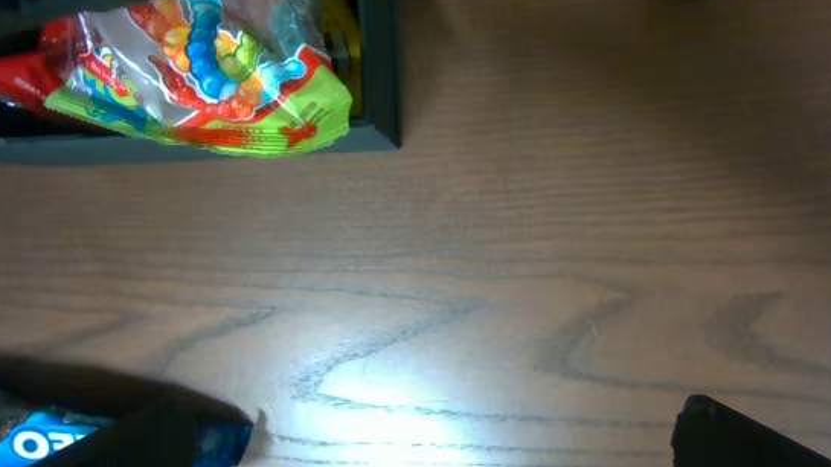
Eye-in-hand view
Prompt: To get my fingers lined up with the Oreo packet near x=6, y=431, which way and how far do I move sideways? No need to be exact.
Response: 0.22 metres to the left

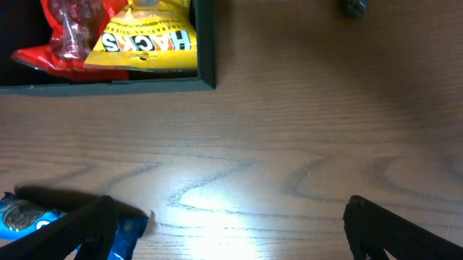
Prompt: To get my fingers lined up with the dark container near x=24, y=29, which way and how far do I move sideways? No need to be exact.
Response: 0.21 metres to the left

